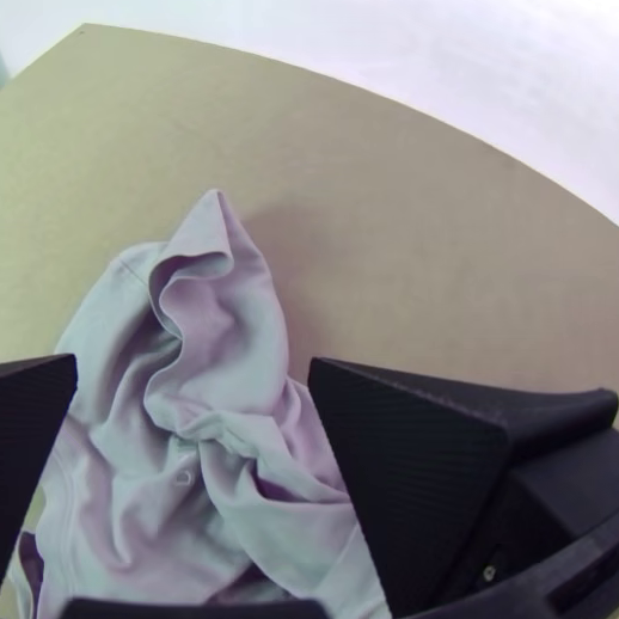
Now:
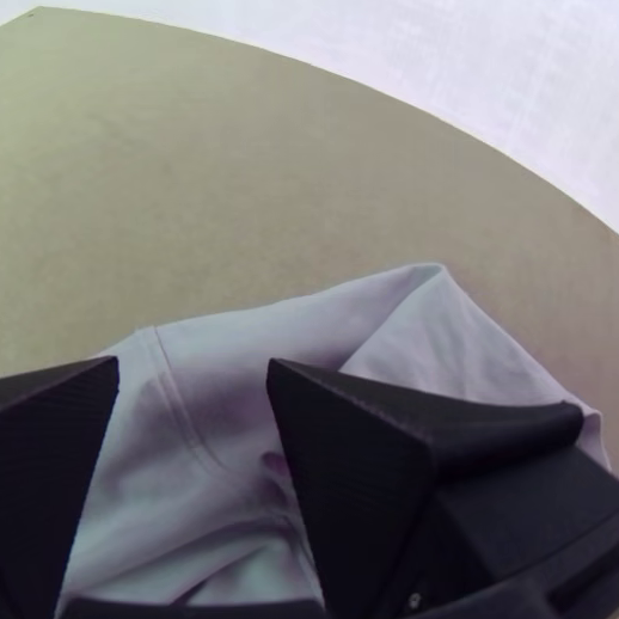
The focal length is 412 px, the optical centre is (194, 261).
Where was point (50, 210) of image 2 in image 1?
[151, 177]
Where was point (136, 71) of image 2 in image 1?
[182, 81]
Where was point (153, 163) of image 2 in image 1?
[206, 144]
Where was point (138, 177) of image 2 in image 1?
[199, 153]
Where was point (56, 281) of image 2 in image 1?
[164, 213]
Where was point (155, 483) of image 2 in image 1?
[234, 287]
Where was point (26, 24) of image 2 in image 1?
[82, 41]
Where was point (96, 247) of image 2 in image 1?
[183, 194]
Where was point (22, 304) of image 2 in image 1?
[146, 227]
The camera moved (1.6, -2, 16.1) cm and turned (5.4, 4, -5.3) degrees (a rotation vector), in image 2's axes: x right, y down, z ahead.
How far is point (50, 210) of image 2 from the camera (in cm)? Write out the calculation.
Same point in image 1: (151, 177)
Lens distortion: too large to triangulate
Depth by eye ≈ 20.0 cm
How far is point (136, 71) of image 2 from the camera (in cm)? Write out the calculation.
Same point in image 1: (182, 81)
Lens distortion: too large to triangulate
Depth by eye ≈ 27.5 cm
